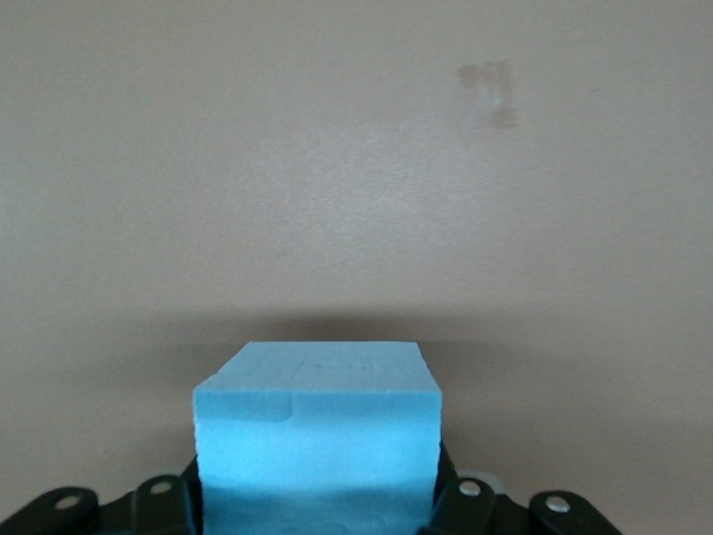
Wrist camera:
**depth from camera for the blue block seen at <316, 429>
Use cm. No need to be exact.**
12

